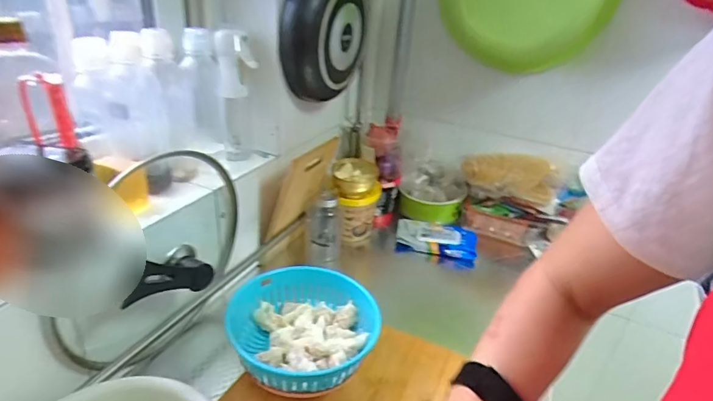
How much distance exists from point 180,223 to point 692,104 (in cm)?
69.4

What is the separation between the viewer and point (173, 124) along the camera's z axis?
0.693m

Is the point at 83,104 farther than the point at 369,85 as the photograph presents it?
No

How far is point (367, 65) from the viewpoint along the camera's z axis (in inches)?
39.01

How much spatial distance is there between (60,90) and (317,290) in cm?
44.9

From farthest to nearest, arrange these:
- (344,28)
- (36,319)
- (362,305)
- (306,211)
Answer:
(306,211)
(344,28)
(362,305)
(36,319)

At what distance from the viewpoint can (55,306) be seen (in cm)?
54.4

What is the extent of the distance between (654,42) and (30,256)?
1.228 metres

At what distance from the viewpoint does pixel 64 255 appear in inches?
21.24

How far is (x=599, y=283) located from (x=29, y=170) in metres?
0.587

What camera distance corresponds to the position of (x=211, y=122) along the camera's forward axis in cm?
76.4

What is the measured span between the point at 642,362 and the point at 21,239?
883 mm

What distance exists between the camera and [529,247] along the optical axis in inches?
41.49

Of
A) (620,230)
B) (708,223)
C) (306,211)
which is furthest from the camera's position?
(306,211)

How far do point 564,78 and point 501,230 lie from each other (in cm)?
36.9

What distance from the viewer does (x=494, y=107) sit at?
39.31 inches

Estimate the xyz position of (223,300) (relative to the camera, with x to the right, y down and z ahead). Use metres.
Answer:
(-0.248, 0.187, 0.832)

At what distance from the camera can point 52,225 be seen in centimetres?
52.4

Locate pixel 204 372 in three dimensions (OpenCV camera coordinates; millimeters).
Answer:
(-265, 300, 778)

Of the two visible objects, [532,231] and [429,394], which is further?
[532,231]

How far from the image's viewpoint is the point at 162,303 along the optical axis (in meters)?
0.679

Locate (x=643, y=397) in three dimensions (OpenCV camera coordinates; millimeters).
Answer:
(449, 308, 699)

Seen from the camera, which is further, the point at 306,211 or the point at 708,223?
the point at 306,211
